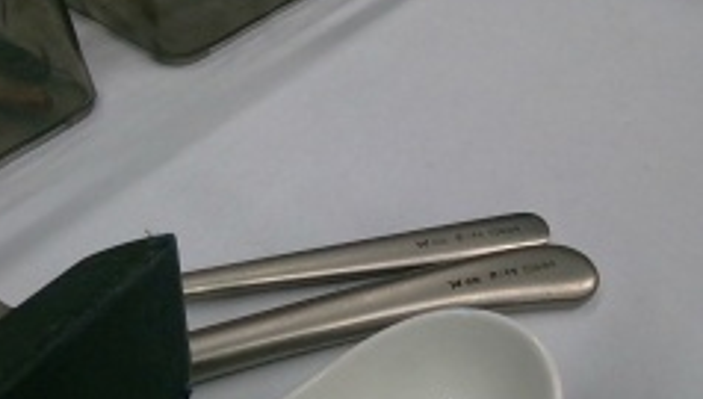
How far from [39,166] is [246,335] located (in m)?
0.086

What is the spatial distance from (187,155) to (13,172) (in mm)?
46

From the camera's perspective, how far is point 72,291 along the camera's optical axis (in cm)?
7.3

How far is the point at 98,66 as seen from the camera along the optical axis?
0.224 m

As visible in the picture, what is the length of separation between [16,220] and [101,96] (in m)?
0.052

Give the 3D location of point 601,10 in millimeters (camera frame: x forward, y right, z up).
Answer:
(255, 103, 78)

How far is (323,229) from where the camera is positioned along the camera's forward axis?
0.177m

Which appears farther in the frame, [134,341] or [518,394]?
[518,394]

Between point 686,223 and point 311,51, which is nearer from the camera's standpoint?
point 686,223

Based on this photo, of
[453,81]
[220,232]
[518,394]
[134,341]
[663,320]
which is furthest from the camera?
[453,81]

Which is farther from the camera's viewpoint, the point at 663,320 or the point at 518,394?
the point at 663,320

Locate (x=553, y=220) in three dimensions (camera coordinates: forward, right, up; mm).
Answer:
(179, 58, -6)

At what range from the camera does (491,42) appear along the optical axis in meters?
0.237

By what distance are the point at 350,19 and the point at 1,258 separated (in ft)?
0.463

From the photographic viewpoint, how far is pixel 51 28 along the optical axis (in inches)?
7.26

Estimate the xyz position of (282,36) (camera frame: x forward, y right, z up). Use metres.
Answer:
(0.237, -0.024, 0.058)

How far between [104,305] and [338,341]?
8.5cm

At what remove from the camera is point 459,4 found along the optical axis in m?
0.256

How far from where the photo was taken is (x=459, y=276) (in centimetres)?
15.8

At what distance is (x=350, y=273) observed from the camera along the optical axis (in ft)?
0.533

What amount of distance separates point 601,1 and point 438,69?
89 millimetres

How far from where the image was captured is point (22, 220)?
0.588 feet

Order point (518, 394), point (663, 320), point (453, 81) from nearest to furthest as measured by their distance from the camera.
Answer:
point (518, 394), point (663, 320), point (453, 81)
